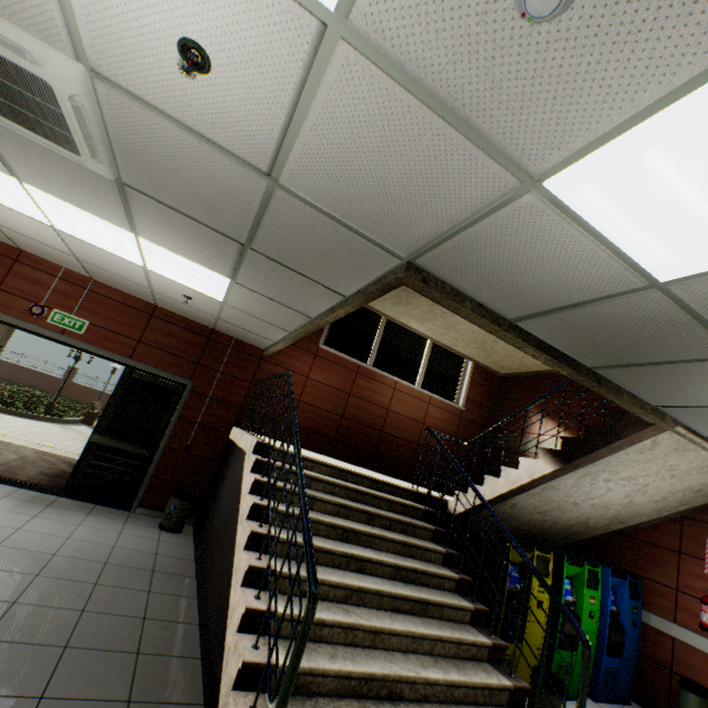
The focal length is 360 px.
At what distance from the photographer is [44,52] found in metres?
1.72

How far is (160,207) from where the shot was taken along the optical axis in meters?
2.88

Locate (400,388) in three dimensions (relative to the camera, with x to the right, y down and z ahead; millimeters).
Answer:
(1062, 780, 8199)

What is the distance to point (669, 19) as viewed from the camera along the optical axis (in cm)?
98

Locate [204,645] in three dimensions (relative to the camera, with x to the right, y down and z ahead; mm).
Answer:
(-1320, 2575, 3160)

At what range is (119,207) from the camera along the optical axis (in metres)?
3.11

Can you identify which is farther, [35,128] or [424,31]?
[35,128]

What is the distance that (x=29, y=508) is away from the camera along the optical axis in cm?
471

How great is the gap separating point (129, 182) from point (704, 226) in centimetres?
343

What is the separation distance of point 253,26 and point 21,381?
103 feet

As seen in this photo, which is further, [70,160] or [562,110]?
[70,160]

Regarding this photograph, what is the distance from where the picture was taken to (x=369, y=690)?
2.63 metres

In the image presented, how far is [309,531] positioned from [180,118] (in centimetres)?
259

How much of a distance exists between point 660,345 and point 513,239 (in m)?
1.47

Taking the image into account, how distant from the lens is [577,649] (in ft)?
14.8

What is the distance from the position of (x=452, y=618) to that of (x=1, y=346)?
12.9 meters

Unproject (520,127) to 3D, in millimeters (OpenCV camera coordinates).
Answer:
(636, -868, 1373)

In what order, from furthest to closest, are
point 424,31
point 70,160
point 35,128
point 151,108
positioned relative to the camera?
point 70,160 → point 35,128 → point 151,108 → point 424,31

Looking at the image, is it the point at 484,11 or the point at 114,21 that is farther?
the point at 114,21

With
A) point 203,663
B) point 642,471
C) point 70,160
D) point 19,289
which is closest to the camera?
point 70,160

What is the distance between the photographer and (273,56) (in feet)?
4.64

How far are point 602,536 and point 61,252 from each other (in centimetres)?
947

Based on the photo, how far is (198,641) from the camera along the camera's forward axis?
10.5ft
